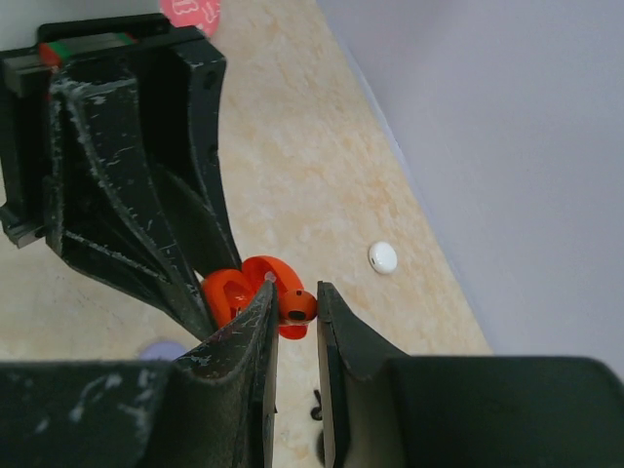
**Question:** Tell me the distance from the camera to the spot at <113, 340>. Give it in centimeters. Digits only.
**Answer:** 33.6

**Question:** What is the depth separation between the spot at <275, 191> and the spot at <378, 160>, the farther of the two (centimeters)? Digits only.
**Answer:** 17.5

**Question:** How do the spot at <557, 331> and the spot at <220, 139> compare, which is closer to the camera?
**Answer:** spot at <220, 139>

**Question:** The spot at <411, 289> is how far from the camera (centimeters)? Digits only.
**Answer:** 60.8

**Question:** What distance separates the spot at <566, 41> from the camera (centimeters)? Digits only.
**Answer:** 50.7

